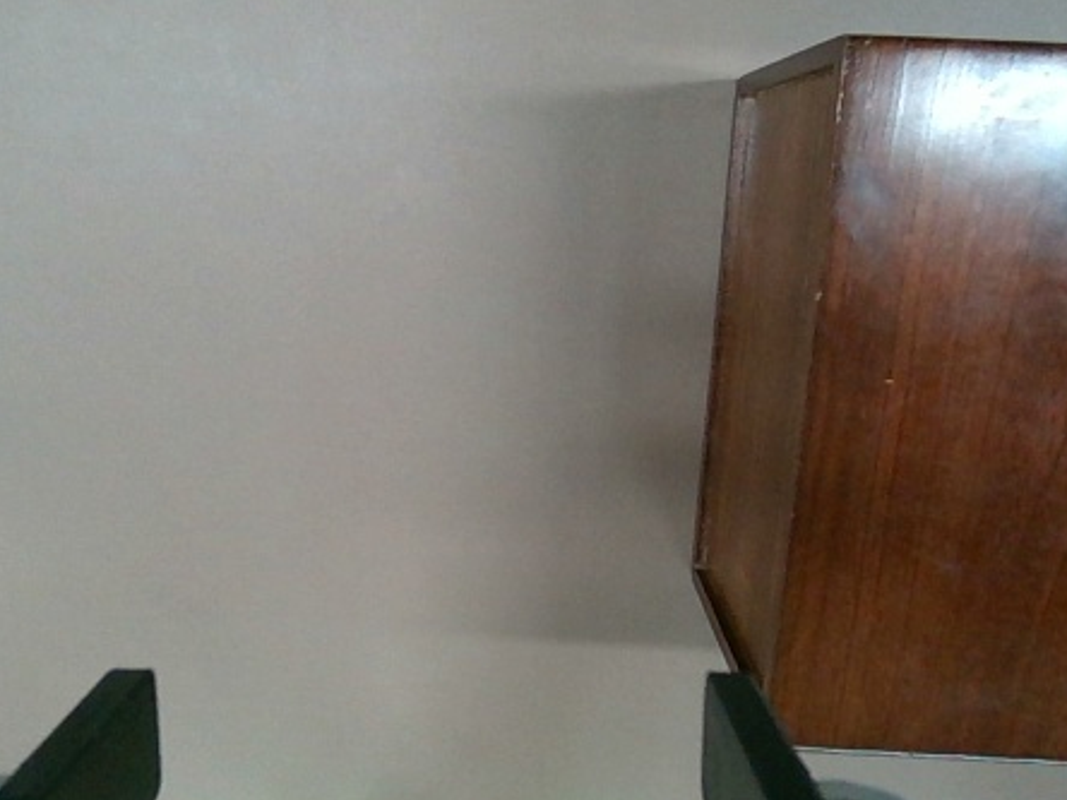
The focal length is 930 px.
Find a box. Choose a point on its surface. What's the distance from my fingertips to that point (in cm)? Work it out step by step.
Where the fingertips would meet: at (429, 722), depth ~ 16.4 cm
Box: at (1008, 385), depth ~ 42.6 cm
Ahead = object depth - fingertip depth = 42.6 - 16.4 = 26.2 cm
Right of the fingertips ~ 24.9 cm
Down from the fingertips ~ -5.5 cm
Straight-line distance = sqrt(ahead**2 + right**2 + down**2) = sqrt(26.2**2 + 24.9**2 + (-5.5)**2) = 36.6 cm
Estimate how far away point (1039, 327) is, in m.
0.420
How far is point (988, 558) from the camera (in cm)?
44.3
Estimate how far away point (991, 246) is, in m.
0.413
